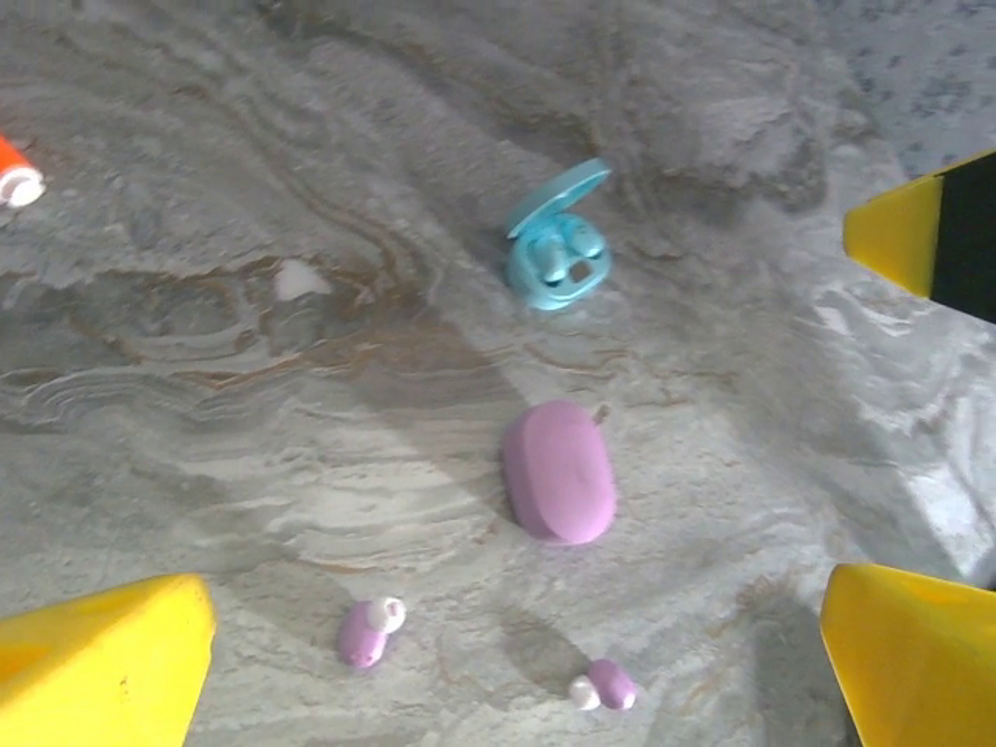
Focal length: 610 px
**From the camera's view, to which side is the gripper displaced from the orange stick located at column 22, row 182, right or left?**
Right.

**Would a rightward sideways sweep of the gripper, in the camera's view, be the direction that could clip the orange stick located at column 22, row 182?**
No.

